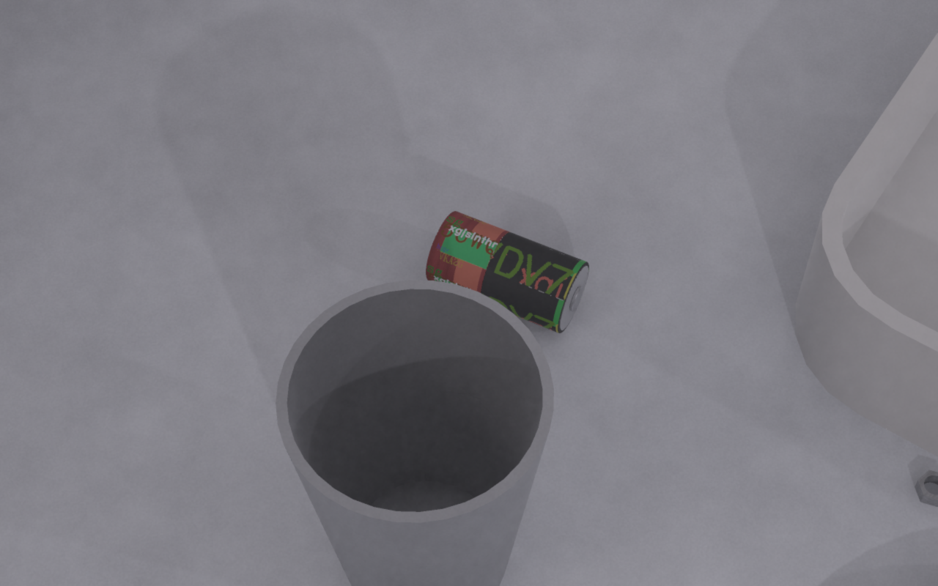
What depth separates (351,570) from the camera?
48.1 centimetres

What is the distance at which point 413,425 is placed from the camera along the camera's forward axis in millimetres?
507

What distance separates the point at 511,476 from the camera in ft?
1.40

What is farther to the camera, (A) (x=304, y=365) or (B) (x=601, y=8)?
(B) (x=601, y=8)

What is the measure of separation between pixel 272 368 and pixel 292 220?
0.202 ft

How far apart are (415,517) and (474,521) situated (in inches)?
0.70

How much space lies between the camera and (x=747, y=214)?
0.59 m

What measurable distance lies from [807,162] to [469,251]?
13.8 cm

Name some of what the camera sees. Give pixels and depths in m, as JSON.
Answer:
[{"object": "cup", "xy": [417, 431], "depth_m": 0.510}]

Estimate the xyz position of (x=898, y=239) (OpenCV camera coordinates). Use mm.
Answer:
(152, -19, 583)

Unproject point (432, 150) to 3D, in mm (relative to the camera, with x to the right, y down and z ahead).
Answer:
(-13, -53, 610)

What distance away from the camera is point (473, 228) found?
1.835ft

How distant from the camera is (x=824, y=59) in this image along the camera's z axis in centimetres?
63.3

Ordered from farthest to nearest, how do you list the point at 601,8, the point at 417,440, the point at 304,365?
the point at 601,8
the point at 417,440
the point at 304,365

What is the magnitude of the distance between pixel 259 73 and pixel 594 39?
130mm

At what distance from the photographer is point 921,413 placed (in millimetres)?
527

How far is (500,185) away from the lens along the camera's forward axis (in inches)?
23.66

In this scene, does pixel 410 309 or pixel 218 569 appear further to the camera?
pixel 218 569
